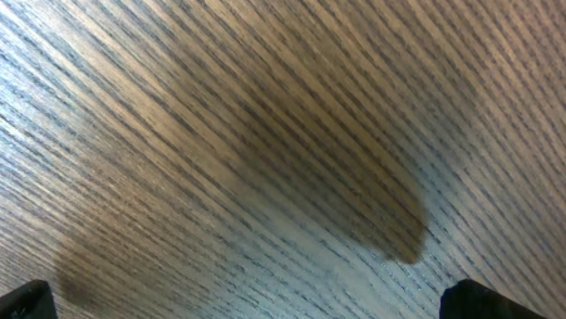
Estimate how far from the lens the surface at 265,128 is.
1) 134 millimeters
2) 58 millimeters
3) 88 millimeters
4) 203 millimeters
3)
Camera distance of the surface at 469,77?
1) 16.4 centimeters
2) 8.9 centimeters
2)
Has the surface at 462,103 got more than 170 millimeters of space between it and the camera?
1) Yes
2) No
2)
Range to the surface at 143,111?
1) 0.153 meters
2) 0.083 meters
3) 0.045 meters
2)
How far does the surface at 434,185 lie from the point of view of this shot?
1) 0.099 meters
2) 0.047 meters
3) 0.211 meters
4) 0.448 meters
1)
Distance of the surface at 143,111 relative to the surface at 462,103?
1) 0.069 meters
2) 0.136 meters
1)
